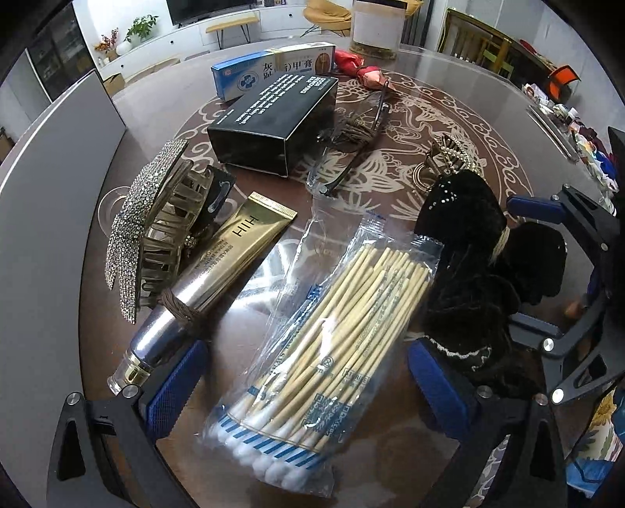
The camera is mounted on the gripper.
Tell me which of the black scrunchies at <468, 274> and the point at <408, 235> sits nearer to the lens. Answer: The black scrunchies at <468, 274> sits closer.
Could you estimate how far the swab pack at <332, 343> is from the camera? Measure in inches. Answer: It's about 3.6 inches away.
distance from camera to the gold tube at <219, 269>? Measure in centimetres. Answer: About 11.5 centimetres from the camera.
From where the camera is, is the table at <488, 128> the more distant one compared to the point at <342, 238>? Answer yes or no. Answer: yes
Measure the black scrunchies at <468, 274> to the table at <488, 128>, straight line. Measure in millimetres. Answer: They're about 259 millimetres apart.
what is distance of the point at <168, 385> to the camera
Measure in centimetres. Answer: It's about 7.0 centimetres away.
